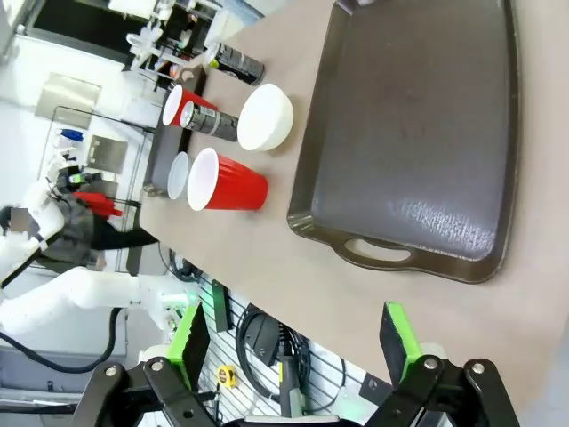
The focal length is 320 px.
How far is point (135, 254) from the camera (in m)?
3.737
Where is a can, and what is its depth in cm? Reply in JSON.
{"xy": [224, 58], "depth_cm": 54.8}
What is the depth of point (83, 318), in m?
3.650
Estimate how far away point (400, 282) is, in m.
0.334
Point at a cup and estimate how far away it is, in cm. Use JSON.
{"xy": [220, 182], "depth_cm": 46.3}
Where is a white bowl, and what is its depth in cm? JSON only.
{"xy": [268, 115], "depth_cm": 49.8}
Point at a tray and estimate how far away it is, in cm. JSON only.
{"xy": [407, 166], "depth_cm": 34.3}
